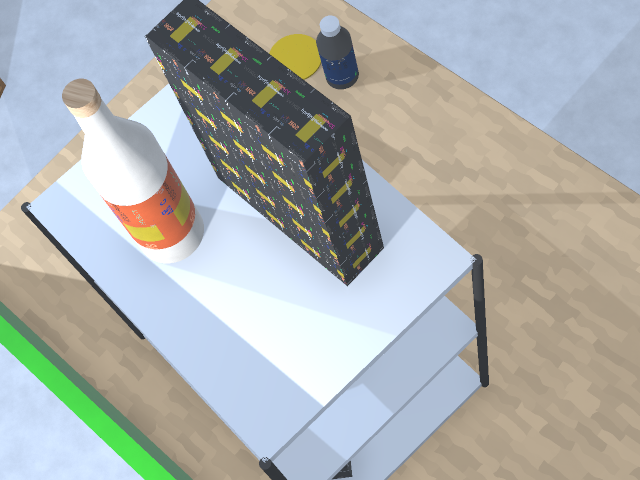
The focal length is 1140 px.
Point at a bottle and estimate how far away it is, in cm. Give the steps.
Pixel: (337, 54)
Edges: (320, 56), (353, 48)
Size in pixels = √((353 - 320)² + (56 - 48)²) = 34 px
Real size ≈ 5.3 cm
Distance from the camera = focal length · real size / size in pixels = 1140 · 5.3 / 34 = 177.7 cm
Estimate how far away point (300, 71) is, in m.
1.867
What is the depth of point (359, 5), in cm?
294.5
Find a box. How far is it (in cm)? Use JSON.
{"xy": [271, 137], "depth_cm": 96.2}
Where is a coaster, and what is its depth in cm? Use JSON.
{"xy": [297, 54], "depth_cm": 188.1}
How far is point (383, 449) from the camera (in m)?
1.588
